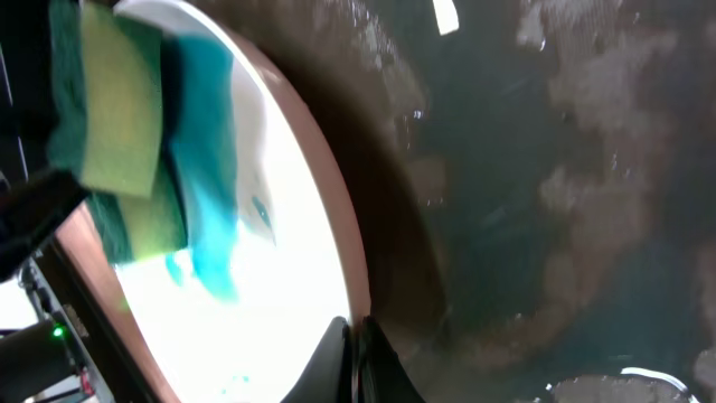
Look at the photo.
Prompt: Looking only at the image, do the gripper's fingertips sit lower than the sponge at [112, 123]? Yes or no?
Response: Yes

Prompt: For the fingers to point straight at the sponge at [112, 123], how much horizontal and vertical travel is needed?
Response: 89 mm left and 42 mm up

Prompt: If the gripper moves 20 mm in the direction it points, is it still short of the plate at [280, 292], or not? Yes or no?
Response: Yes

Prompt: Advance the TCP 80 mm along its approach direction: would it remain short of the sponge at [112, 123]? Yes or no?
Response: No

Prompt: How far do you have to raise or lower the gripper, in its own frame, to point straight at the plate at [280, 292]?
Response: 21 mm down

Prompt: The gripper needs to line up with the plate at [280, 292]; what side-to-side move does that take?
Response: 29 mm left

